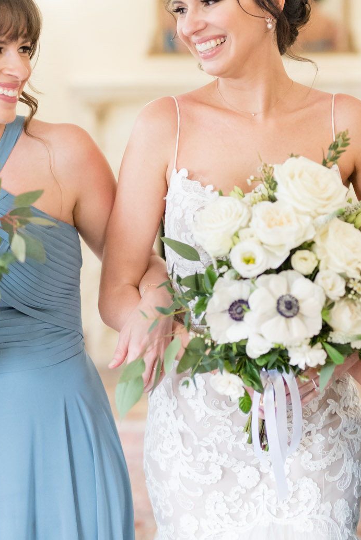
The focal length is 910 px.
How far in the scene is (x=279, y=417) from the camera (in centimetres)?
190

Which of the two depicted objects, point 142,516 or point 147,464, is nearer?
point 147,464

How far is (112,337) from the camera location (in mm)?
8146

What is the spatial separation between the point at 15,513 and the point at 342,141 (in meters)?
1.14

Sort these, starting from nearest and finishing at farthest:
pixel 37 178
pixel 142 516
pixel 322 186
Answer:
pixel 322 186 < pixel 37 178 < pixel 142 516

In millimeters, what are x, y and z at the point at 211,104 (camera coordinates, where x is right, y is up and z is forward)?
(81, 434, 2370)

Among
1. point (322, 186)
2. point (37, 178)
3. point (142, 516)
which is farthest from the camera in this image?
point (142, 516)

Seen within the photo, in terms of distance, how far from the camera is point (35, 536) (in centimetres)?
220

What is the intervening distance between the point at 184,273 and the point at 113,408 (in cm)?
522

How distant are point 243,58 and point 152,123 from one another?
11.1 inches

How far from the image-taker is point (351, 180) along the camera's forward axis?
235 centimetres

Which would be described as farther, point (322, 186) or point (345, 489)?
point (345, 489)

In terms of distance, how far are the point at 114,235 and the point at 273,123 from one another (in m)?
0.50

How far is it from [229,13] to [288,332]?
0.92 m

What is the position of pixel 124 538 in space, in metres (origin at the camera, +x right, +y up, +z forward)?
(-0.14, -0.67, 2.30)

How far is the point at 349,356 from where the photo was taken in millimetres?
1858

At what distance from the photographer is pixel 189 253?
184cm

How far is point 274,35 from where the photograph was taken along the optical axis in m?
2.36

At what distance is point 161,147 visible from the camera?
2.29 m

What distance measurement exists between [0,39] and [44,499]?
1.09m

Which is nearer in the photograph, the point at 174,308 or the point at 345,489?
the point at 174,308

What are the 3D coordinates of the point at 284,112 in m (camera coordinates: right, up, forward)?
(0.27, 0.41, 2.33)

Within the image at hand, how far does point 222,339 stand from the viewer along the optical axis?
5.70 feet
